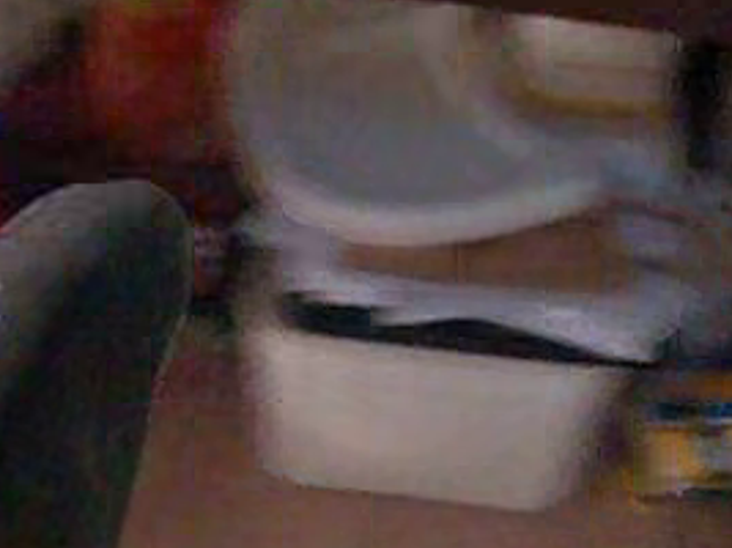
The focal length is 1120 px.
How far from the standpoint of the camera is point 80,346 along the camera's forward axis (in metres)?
0.08

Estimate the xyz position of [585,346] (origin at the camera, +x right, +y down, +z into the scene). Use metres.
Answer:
(0.177, 0.058, 0.884)

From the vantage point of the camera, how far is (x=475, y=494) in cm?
102.1

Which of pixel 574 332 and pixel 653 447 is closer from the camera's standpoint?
pixel 574 332

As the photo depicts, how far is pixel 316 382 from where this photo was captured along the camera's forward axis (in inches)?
37.00

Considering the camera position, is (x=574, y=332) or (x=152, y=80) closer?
(x=574, y=332)

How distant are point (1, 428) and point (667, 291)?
863mm

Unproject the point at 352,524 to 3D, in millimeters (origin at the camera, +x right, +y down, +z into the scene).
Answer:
(-10, 222, 1012)

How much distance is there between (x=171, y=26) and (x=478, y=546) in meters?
0.56

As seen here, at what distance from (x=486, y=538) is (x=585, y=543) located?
3.54 inches

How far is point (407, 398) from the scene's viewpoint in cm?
93.7

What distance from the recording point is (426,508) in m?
1.03

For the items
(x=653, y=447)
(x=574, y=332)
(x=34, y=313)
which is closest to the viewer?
(x=34, y=313)

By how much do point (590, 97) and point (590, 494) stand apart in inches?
14.73

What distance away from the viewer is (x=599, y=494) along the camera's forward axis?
104.4 cm

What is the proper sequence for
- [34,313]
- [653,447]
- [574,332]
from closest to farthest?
[34,313] → [574,332] → [653,447]

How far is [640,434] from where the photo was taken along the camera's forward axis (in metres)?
1.02

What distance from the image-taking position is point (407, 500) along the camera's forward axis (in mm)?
1034

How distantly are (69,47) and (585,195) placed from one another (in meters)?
0.52

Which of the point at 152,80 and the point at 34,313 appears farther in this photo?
the point at 152,80

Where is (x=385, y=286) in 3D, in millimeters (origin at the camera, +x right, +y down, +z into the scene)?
(17, 9, 884)

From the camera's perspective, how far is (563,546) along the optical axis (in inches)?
39.48

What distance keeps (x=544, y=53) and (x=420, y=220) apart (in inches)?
9.31
